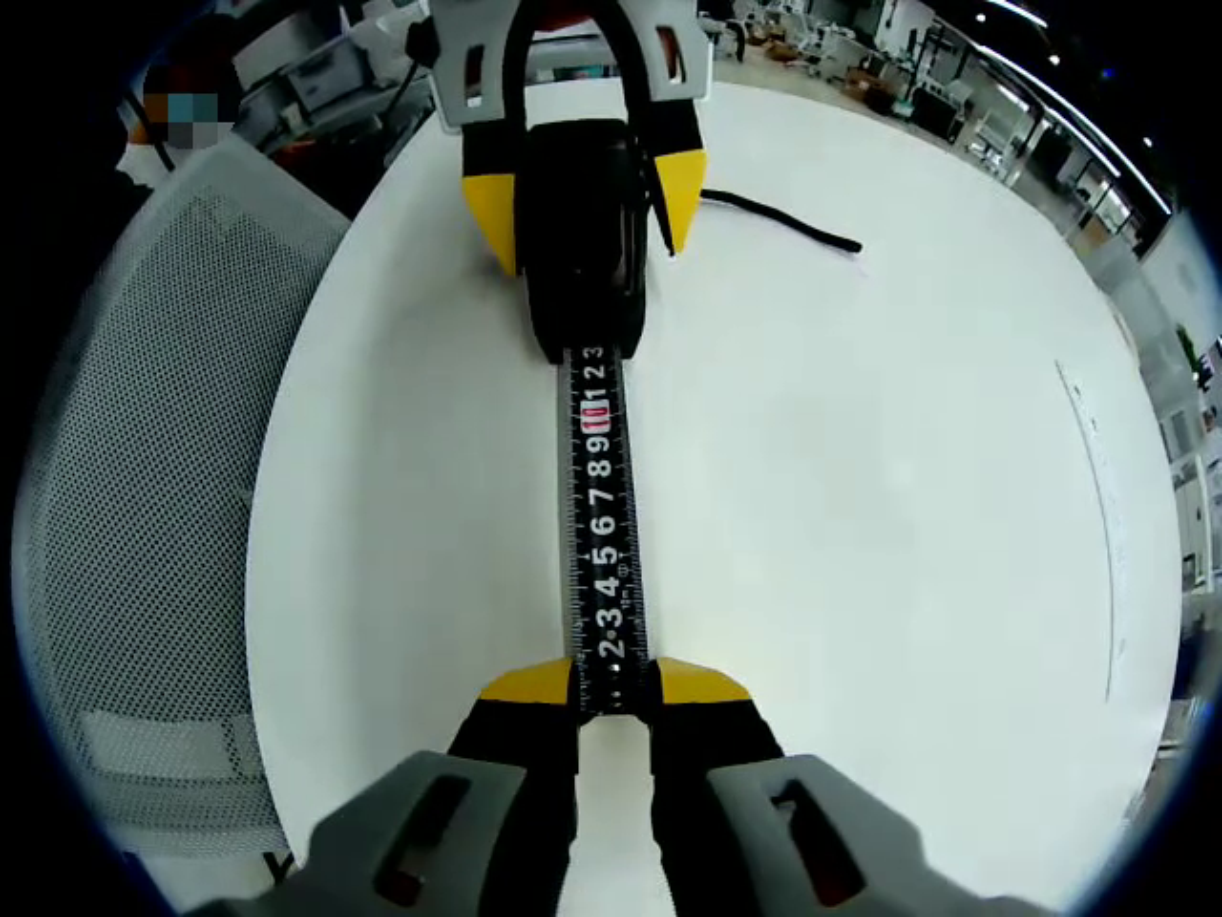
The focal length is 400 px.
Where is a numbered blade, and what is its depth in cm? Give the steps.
Pixel: (604, 553)
Edges: (567, 533), (637, 527)
Size in pixels = sqrt((637 - 567)^2 + (533 - 527)^2) = 70 px
True size ≈ 2.3 cm
Distance from the camera = focal length * true size / size in pixels = 400 * 2.3 / 70 = 13.1 cm
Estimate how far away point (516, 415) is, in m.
0.157
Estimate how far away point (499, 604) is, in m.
0.134
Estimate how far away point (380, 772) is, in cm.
10.9
